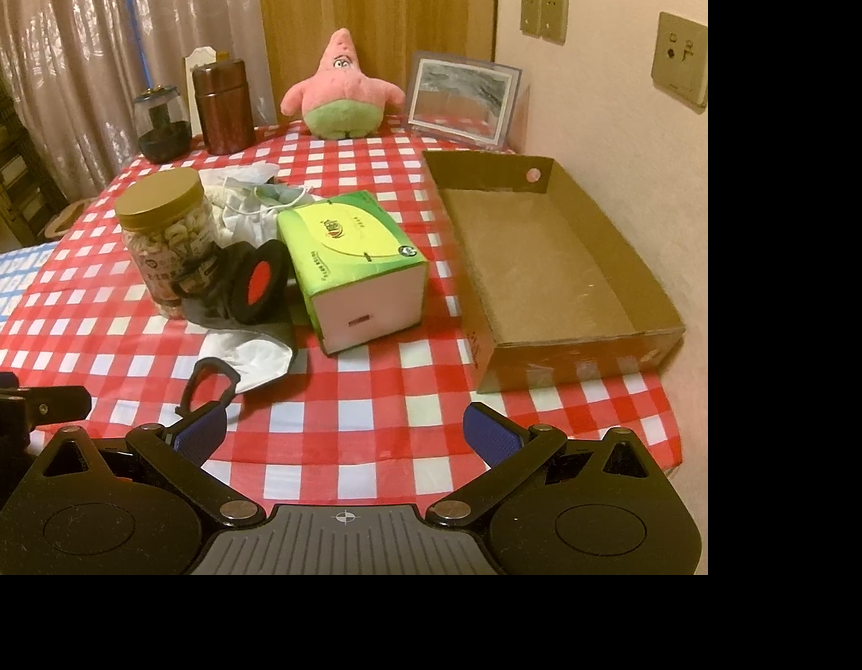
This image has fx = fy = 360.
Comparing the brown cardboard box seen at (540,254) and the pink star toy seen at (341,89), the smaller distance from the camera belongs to the brown cardboard box.
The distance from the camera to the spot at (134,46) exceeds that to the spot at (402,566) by 1161 millimetres.
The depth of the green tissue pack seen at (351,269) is 268 millimetres.
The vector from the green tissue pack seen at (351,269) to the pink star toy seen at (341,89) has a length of 483 millimetres.
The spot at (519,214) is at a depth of 461 millimetres.
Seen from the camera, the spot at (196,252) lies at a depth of 326 millimetres.
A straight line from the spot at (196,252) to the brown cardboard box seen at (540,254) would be 382 millimetres long.
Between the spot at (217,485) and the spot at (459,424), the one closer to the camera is the spot at (217,485).
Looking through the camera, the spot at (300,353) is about 317 millimetres away.
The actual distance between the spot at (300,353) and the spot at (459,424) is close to 149 millimetres.
